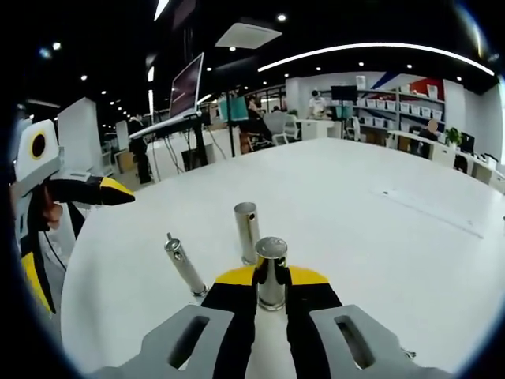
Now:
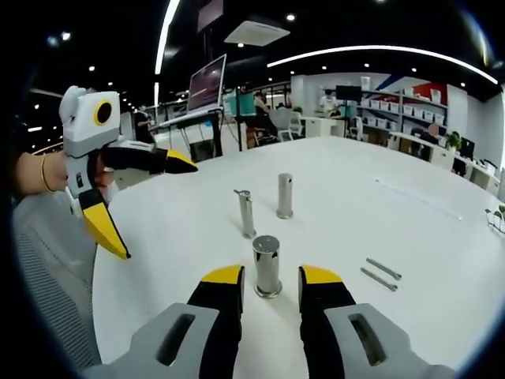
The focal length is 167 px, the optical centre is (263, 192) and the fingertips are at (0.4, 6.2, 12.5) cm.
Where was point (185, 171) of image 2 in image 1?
[123, 202]
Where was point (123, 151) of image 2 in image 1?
[63, 183]
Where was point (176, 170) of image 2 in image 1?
[113, 202]
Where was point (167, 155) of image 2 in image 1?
[101, 184]
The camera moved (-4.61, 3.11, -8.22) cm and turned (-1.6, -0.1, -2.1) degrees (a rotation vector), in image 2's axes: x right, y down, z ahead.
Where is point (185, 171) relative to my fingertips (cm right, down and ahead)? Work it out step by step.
In image 1: (123, 202)
Lens distortion: too large to triangulate
Estimated depth ≈ 20.3 cm
Right of the camera ≈ -10.2 cm
Down from the camera ≈ -2.8 cm
Offset = (right, down, depth) - fingertips = (-10.2, -2.8, 20.3) - (0.4, 6.2, 12.5) = (-10.6, -9.0, 7.8) cm
If I closed now, would that point be between the fingertips? no
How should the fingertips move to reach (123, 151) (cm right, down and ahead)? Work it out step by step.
In image 1: (63, 183)
Lens distortion: too large to triangulate
Estimated depth ≈ 15.0 cm
Right of the camera ≈ -17.5 cm
Down from the camera ≈ -5.1 cm
Offset = (right, down, depth) - fingertips = (-17.5, -5.1, 15.0) - (0.4, 6.2, 12.5) = (-17.9, -11.3, 2.5) cm
If I closed now, would that point be between the fingertips? no
